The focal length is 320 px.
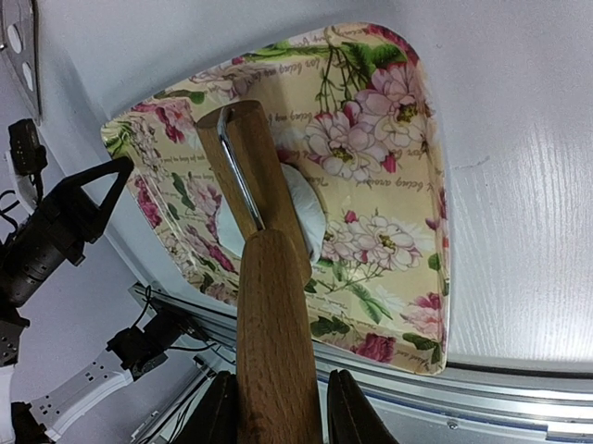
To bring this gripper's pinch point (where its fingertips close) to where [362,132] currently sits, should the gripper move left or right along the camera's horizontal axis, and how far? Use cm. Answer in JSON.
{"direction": "right", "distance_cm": 2.8}

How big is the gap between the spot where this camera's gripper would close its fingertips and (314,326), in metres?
0.161

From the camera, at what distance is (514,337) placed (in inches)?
5.61

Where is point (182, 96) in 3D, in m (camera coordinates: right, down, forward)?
(-0.064, -0.076, 0.174)

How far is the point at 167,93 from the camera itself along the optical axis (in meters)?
0.175

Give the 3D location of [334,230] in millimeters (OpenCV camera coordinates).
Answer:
(24, 4, 173)

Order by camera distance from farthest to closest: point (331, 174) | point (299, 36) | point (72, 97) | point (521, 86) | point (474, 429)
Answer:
point (72, 97) > point (474, 429) > point (331, 174) > point (299, 36) > point (521, 86)

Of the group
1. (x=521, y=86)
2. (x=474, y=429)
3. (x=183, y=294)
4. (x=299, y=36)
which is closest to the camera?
(x=521, y=86)

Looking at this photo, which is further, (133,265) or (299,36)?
(133,265)

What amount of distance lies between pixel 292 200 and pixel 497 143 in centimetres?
9.4

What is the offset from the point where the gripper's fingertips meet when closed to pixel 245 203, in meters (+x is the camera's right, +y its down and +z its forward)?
(-0.021, -0.059, 0.040)

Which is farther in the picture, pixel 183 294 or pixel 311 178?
pixel 183 294

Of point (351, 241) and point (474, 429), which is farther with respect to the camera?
point (474, 429)

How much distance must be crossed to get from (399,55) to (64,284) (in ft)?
2.520

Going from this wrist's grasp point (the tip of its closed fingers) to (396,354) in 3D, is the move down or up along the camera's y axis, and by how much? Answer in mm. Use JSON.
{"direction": "down", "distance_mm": 42}

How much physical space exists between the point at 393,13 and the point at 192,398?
3.043 feet

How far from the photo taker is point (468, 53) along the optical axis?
8.3 cm

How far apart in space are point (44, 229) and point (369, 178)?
0.283 meters

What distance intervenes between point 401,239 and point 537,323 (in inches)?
3.56

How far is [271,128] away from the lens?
0.153m

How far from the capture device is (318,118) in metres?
0.135

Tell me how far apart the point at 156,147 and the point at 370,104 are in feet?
0.597

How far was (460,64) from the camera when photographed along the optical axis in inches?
3.42

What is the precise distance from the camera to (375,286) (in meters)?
0.184

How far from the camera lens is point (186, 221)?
0.284 meters

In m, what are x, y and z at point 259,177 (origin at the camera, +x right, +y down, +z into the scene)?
(-0.012, -0.019, 0.131)

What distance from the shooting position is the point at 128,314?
70.6cm
